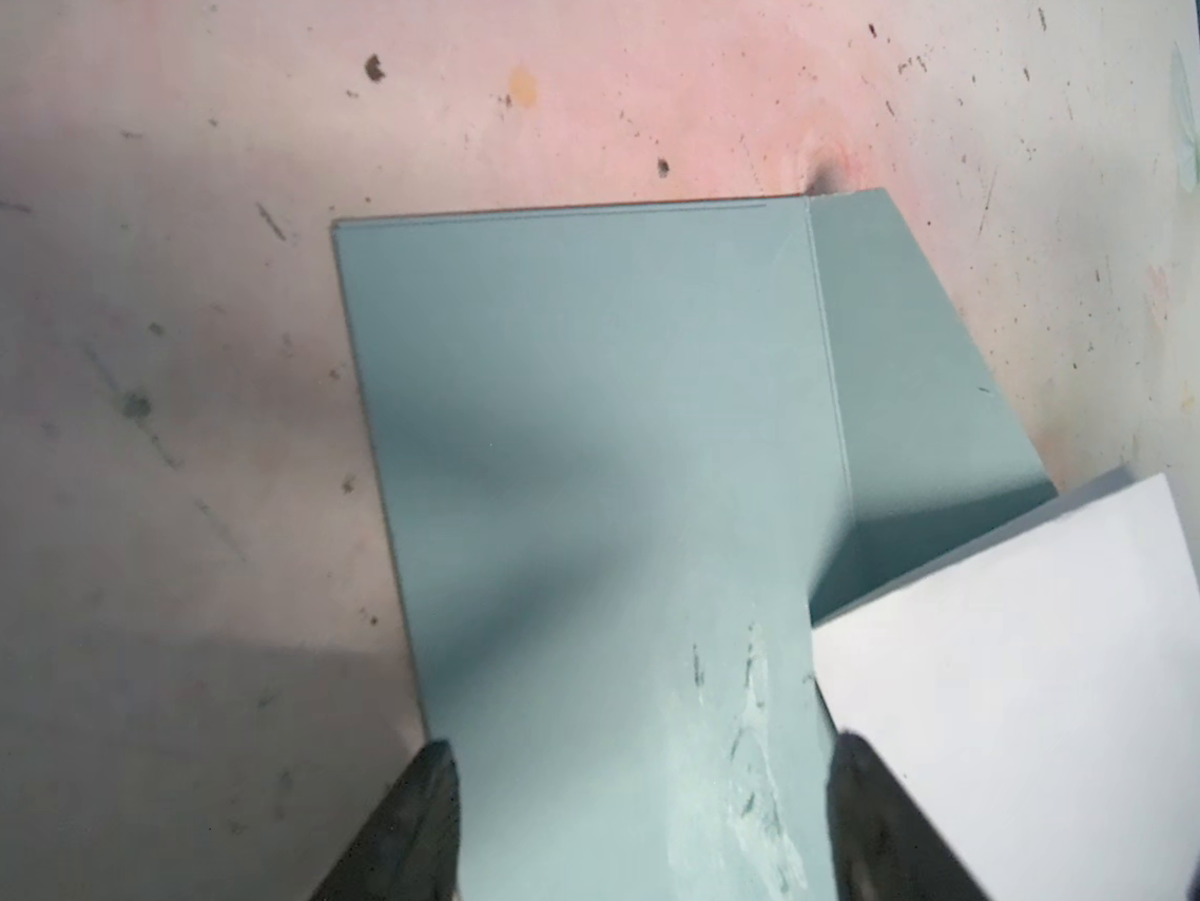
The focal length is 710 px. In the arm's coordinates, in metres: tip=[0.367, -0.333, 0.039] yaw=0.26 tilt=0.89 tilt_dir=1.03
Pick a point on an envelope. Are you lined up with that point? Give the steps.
Envelope: at (582, 432)
Going straight down, the gripper lands at: (524, 716)
Offset right in the picture ≈ 0.010 m
Offset up in the picture ≈ 0.042 m
Picture right, in the arm's axes = (cos(yaw), sin(yaw)) = (cos(0.26), sin(0.26)) = (0.966, 0.257)
Picture up, in the arm's axes = (-sin(yaw), cos(yaw)) = (-0.257, 0.966)
Move = offset right * picture right + offset up * picture up = 0.010 * (0.966, 0.257) + 0.042 * (-0.257, 0.966) = (-0.001, 0.043) m
Target = tip + move = (0.367, -0.333) + (-0.001, 0.043) = (0.366, -0.290) m
Length of the move = sqrt((-0.001)^2 + 0.043^2) = 0.043 m
Lined up (within 0.02 m)? 0.043 >= 0.02, so no
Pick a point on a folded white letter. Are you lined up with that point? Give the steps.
Folded white letter: at (1022, 706)
Going straight down, the gripper lands at: (524, 716)
Offset right in the picture ≈ 0.107 m
Offset up in the picture ≈ -0.014 m
Picture right, in the arm's axes = (cos(yaw), sin(yaw)) = (cos(0.26), sin(0.26)) = (0.966, 0.257)
Picture up, in the arm's axes = (-sin(yaw), cos(yaw)) = (-0.257, 0.966)
Move = offset right * picture right + offset up * picture up = 0.107 * (0.966, 0.257) + (-0.014) * (-0.257, 0.966) = (0.107, 0.014) m
Target = tip + move = (0.367, -0.333) + (0.107, 0.014) = (0.474, -0.319) m
Length of the move = sqrt(0.107^2 + 0.014^2) = 0.108 m
Lined up (within 0.02 m)? 0.108 >= 0.02, so no
